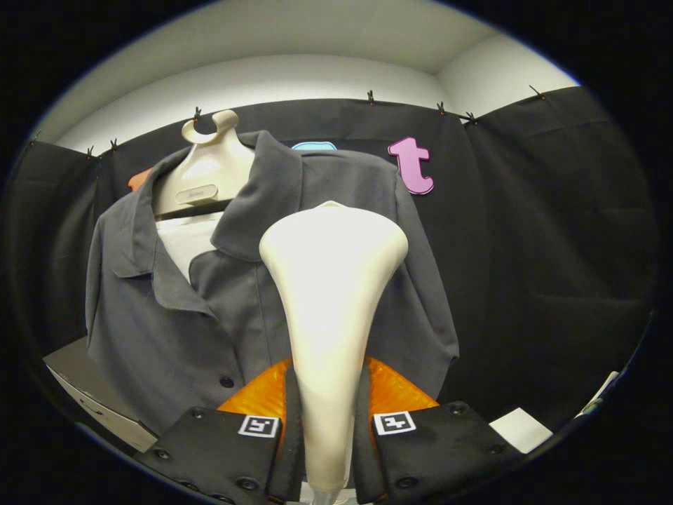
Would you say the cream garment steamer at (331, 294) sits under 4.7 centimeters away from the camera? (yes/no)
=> No
